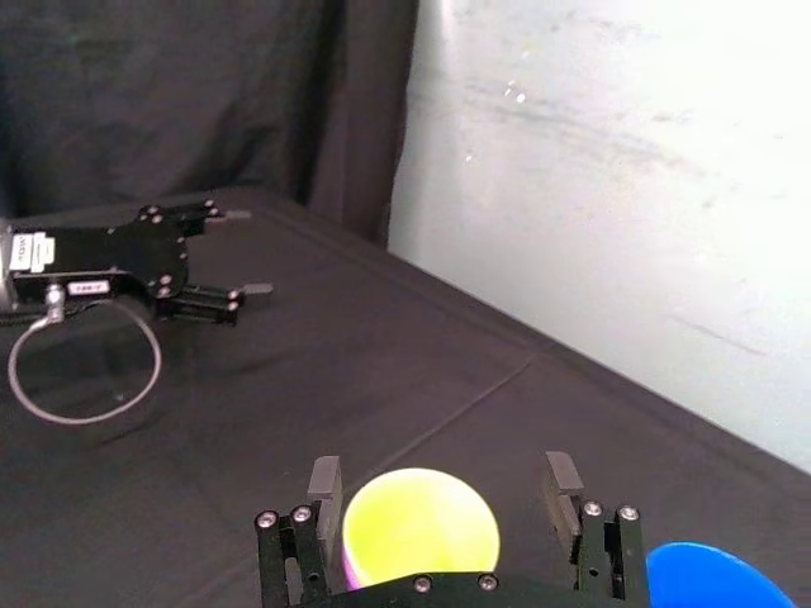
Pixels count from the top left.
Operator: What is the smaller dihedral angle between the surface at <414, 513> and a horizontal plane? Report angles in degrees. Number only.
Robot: 66
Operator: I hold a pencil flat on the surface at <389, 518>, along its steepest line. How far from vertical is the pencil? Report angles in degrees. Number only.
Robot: 23
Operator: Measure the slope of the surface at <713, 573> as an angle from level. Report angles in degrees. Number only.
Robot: 84
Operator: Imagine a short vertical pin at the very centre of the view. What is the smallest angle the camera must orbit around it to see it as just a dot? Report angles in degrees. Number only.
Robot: 60
